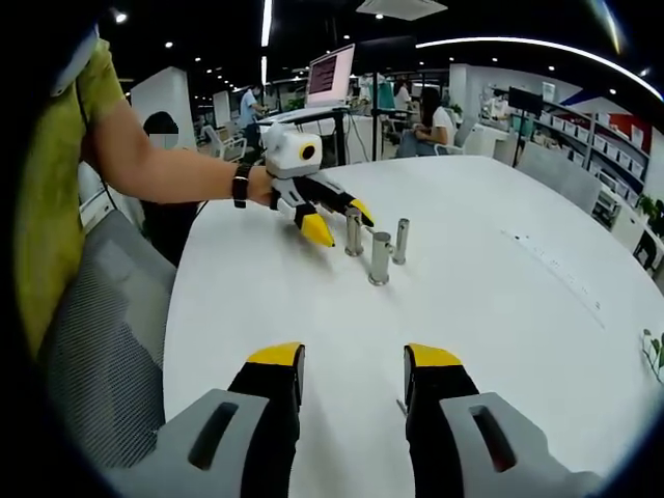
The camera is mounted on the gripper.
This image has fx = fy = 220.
- Point x=410, y=170 and point x=187, y=359: which is further from the camera?
- Point x=410, y=170
- Distance of point x=357, y=326 from camera < 0.12 meters? Write 1 for yes and 0 for no.
- 0
- In the actual world, point x=188, y=125 is how far from point x=187, y=359? Give it in m. No need to be exact.
- About 5.29 meters
